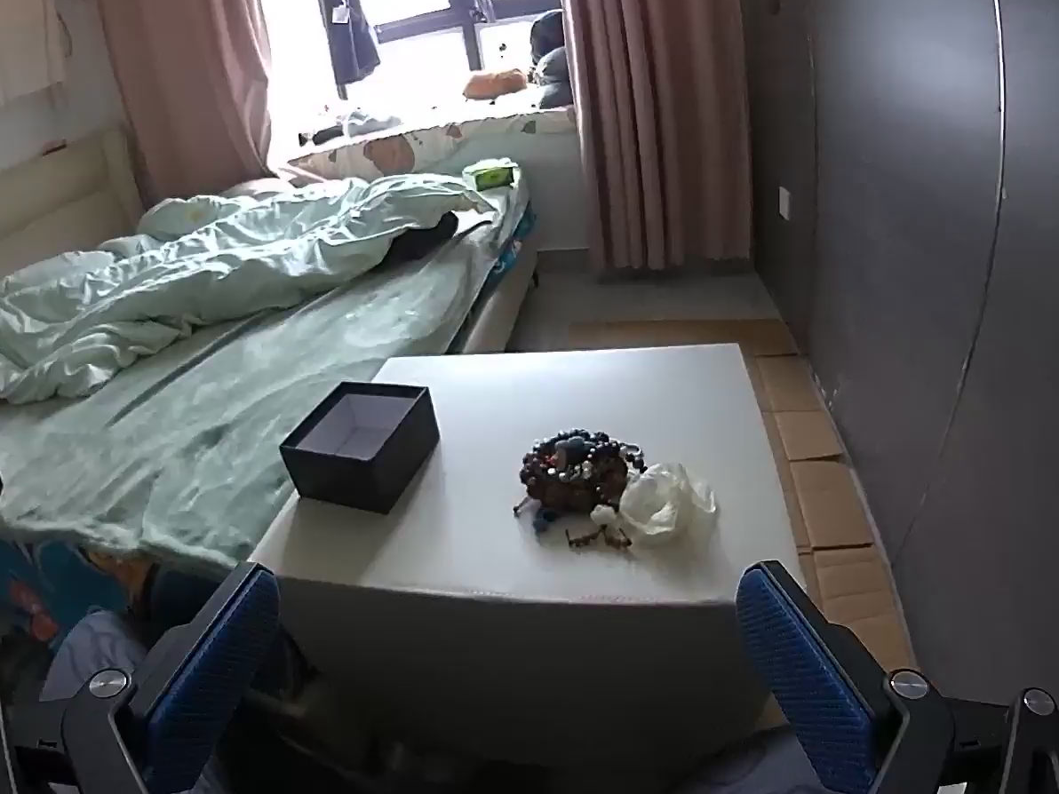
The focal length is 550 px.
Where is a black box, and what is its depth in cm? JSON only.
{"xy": [346, 466], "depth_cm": 43.1}
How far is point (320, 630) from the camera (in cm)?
43.6
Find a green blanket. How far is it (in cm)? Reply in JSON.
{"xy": [60, 326], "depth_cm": 101.6}
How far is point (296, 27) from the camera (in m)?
2.161
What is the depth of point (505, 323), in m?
1.403
